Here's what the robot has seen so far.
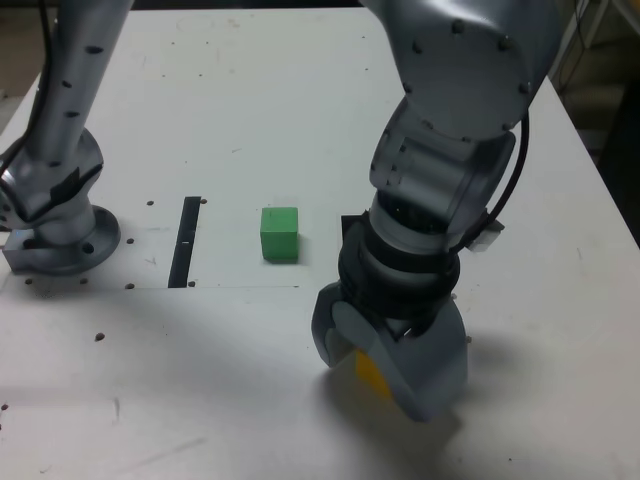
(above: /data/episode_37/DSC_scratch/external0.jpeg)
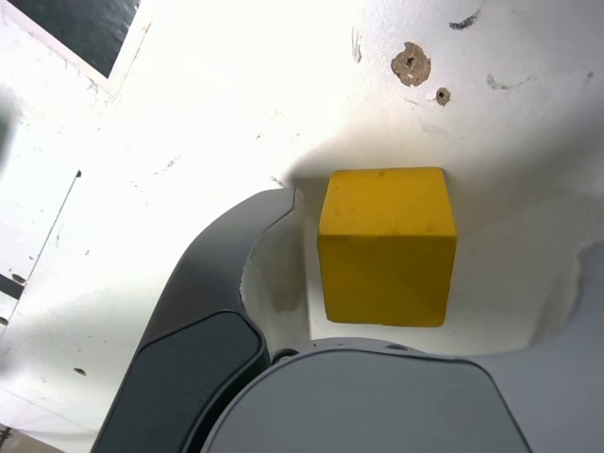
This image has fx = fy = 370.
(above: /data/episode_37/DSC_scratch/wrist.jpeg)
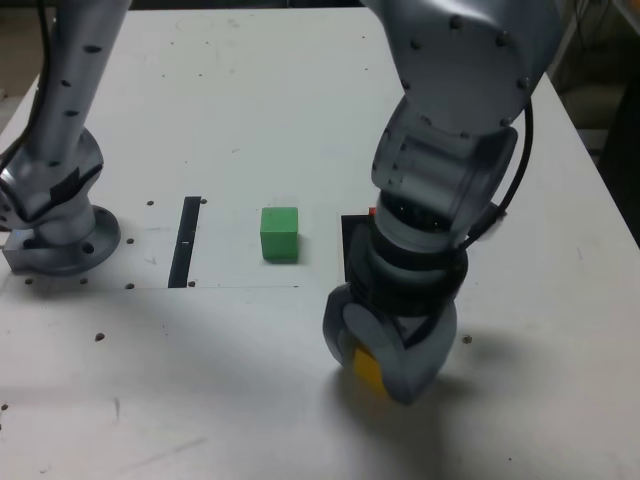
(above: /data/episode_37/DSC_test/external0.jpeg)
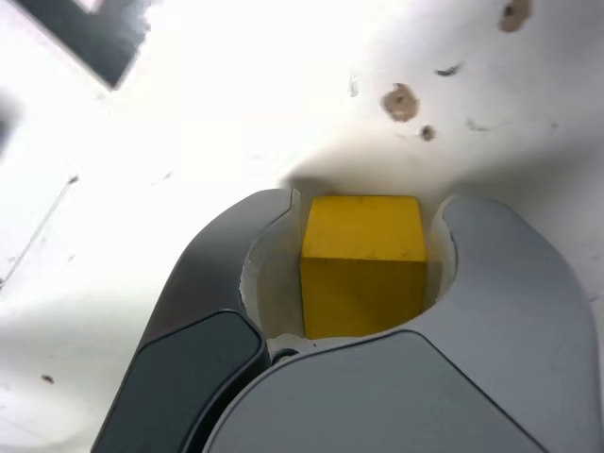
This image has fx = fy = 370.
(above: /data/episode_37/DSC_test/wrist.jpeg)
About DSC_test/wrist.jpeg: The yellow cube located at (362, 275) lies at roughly 5 inches from the camera.
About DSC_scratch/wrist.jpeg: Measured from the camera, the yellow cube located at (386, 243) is 4 inches away.
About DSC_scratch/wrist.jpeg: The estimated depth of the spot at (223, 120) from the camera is 5 inches.
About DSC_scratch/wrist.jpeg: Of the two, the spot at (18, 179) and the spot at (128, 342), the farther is the spot at (128, 342).
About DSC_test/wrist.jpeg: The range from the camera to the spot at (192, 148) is 6 inches.
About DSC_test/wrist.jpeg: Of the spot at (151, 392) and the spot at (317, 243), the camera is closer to the spot at (151, 392).
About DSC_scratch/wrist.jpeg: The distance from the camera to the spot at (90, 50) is 5 inches.
